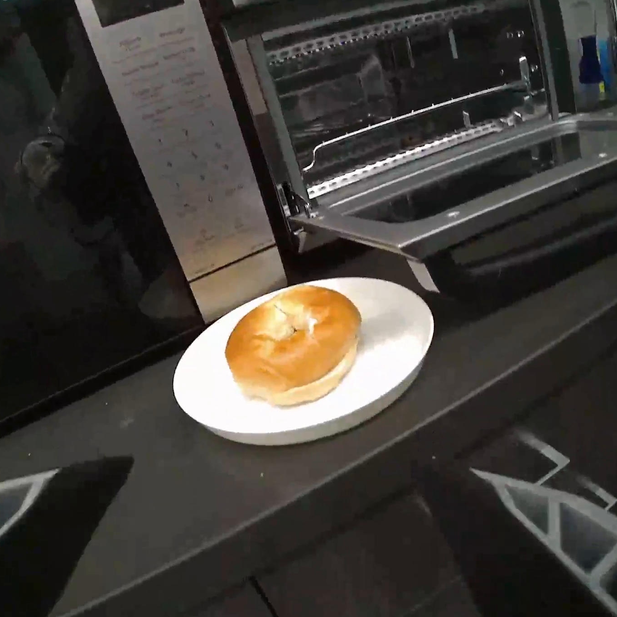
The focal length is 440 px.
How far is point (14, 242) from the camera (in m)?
0.305
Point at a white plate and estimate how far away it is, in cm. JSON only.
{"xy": [395, 339], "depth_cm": 29.9}
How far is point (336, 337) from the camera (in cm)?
27.4
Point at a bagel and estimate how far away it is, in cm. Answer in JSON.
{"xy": [291, 349], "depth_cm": 26.4}
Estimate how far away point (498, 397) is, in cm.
25.3
